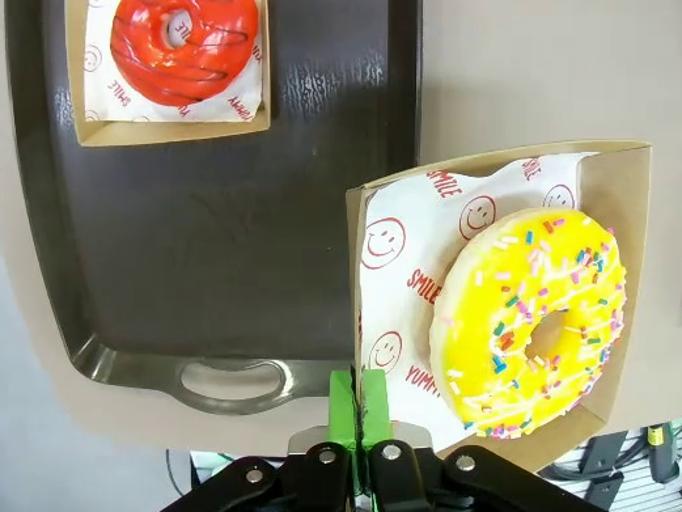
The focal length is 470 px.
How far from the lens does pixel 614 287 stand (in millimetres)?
163

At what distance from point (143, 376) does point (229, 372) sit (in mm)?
77

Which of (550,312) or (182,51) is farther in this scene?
(182,51)

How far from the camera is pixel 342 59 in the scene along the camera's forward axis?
0.927 feet

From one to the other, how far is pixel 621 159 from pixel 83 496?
2.505m

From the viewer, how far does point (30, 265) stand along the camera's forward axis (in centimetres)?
35.3

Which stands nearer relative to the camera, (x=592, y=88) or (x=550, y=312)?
(x=550, y=312)

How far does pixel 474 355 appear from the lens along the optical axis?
0.148m

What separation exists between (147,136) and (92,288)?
0.155 meters

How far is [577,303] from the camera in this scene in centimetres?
16.0

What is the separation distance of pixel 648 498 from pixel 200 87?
1.002m

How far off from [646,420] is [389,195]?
1.525ft

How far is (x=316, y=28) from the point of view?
0.275 meters

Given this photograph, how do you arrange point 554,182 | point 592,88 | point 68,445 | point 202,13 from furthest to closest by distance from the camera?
1. point 68,445
2. point 592,88
3. point 202,13
4. point 554,182

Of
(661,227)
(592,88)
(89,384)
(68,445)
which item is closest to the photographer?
(592,88)

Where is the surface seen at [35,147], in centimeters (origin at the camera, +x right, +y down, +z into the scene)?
(-22.8, -8.0, 29.6)

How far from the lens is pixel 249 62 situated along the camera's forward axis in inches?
10.65

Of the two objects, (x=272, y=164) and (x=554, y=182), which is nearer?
(x=554, y=182)

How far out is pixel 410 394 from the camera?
0.164m

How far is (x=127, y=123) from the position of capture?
28.9 cm

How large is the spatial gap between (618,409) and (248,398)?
1.185 feet

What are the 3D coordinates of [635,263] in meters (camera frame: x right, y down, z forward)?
(0.122, 0.003, 0.170)

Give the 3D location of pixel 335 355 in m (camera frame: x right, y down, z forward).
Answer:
(-0.005, 0.080, 0.375)
